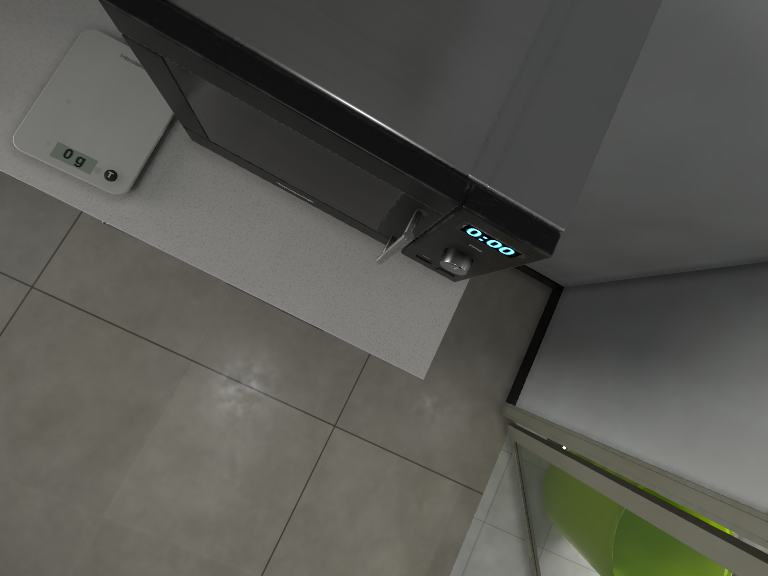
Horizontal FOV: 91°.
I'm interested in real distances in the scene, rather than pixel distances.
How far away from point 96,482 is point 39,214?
978mm

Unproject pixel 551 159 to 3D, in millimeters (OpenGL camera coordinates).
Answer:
(178, 136, -402)

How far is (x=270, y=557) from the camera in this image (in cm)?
141.8

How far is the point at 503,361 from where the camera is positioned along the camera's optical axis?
1657mm

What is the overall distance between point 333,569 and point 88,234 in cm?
156.2

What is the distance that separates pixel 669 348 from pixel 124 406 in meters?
1.78

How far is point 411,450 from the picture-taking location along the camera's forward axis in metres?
1.55

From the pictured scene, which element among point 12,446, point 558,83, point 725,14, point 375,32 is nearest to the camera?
point 375,32

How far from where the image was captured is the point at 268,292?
2.021 feet

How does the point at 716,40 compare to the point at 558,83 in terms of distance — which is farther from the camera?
the point at 716,40

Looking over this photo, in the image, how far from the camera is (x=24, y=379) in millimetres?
1316

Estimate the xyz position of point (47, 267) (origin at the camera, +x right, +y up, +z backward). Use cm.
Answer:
(-120.7, 7.3, -135.6)

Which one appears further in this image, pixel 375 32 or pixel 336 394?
pixel 336 394

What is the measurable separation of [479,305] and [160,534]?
149.3 centimetres

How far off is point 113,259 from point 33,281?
0.27 meters

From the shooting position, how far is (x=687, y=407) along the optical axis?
933 millimetres

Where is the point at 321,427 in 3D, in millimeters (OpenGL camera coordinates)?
(-246, -550, -1490)

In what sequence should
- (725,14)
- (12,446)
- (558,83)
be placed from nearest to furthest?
(558,83)
(725,14)
(12,446)

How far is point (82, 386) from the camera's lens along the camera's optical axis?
4.419 feet

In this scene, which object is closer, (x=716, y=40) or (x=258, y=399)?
(x=716, y=40)

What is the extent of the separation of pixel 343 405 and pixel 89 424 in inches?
35.41

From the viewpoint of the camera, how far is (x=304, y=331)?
150.7 centimetres

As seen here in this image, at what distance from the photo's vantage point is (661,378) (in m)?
1.03
